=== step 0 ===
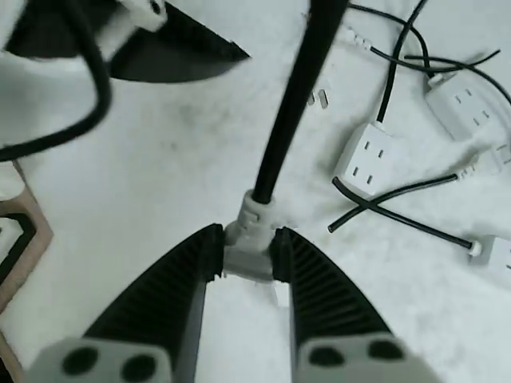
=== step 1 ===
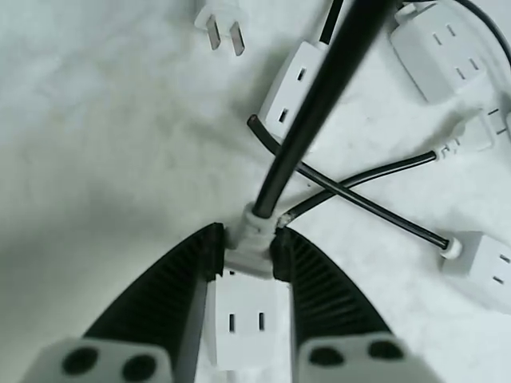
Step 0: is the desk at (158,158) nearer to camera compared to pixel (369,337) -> no
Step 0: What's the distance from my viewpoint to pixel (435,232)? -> about 27.1 cm
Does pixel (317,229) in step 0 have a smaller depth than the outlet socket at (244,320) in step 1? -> no
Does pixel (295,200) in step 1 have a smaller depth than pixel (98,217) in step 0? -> yes
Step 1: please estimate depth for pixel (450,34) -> about 18.7 cm
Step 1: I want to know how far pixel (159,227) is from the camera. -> about 16.0 cm
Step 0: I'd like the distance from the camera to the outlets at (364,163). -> about 26.0 cm
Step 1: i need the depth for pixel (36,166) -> about 14.9 cm
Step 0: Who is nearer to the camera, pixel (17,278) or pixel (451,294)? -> pixel (17,278)
